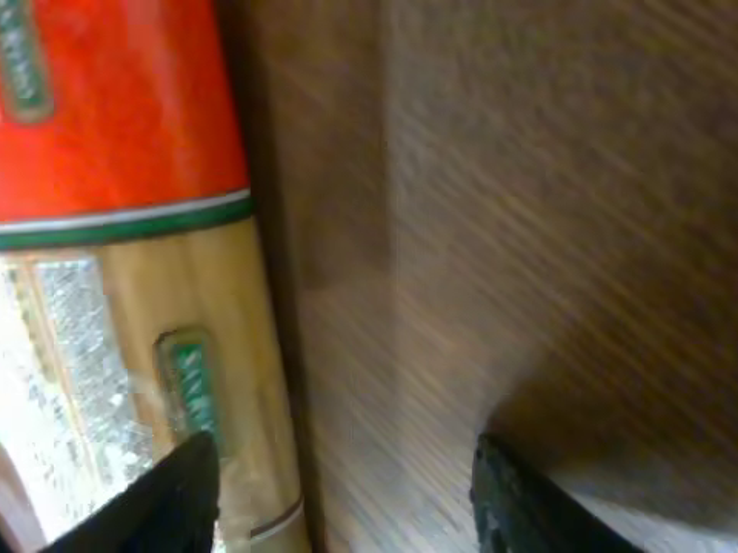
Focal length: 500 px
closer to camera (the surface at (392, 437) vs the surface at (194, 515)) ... surface at (194, 515)
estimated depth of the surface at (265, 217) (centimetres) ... 11.3
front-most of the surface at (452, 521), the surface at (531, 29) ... surface at (531, 29)
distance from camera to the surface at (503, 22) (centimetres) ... 7.6
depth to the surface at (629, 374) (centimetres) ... 8.1
